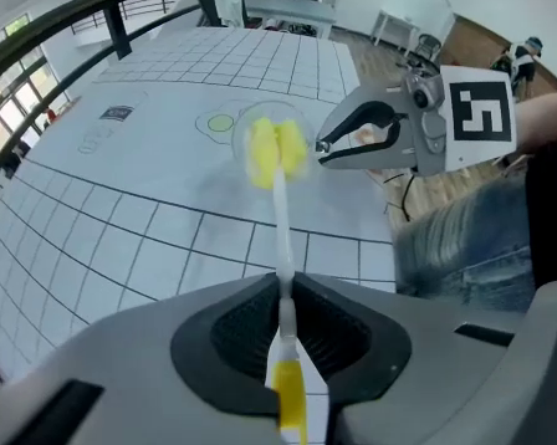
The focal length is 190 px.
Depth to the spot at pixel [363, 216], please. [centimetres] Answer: 25 cm
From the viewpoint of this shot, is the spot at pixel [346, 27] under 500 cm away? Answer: yes
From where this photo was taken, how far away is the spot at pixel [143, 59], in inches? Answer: 14 in
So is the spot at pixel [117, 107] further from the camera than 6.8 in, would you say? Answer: yes
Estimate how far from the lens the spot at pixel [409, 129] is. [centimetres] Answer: 14 cm
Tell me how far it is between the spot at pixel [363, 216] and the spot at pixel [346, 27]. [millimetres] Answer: 4483 mm
